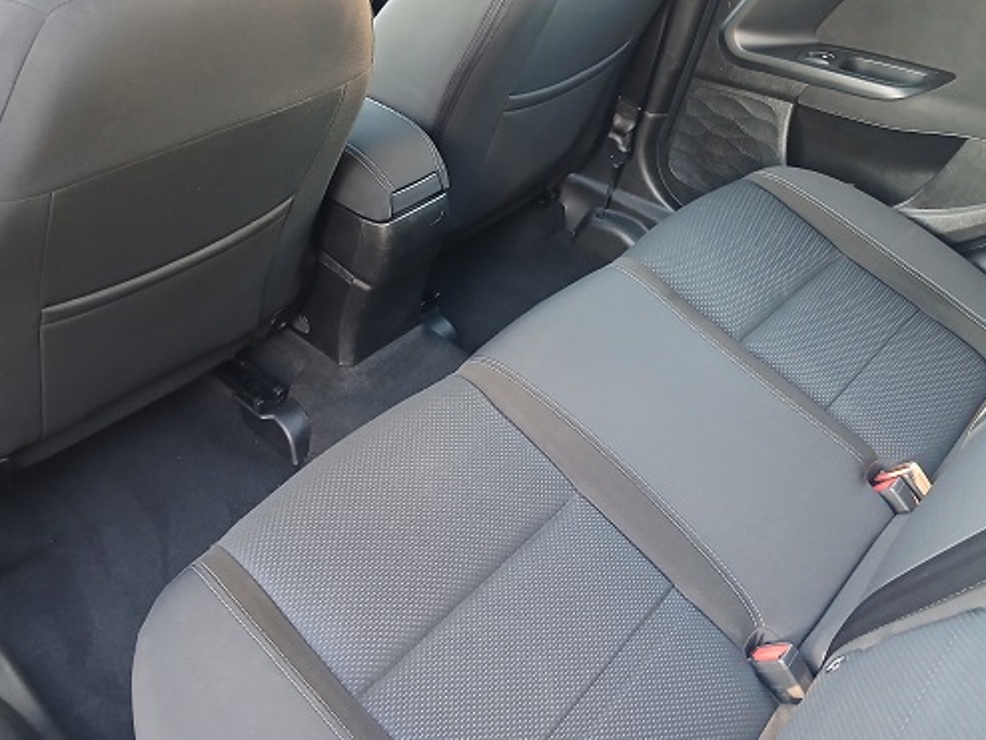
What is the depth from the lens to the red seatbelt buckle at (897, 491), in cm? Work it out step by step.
Edges: (878, 470), (914, 508)
Actual size parallel to the image plane ≈ 6.4 cm
Apparent size = sqrt((914 - 878)^2 + (508 - 470)^2) = 52 px
Focal length ≈ 930 px
Depth = focal length * actual size / apparent size = 930 * 6.4 / 52 = 114.5 cm
